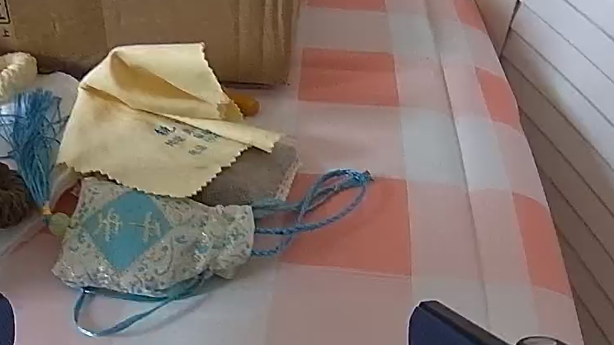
the yellow cloth width:
6.3 cm
